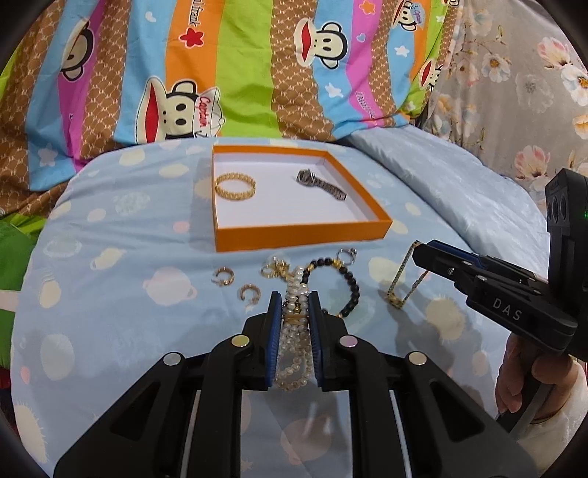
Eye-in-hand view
[request] How far does the camera sit from the surface at [478, 275]? Use centimetres.
[reply] 10.1
[request] Along the viewing direction, how far away is the surface at [355, 167]? Use centimetres.
[reply] 44.7
[request] Check: the surface at [255, 234] nearer than 50 centimetres to camera? Answer yes or no.
[reply] yes
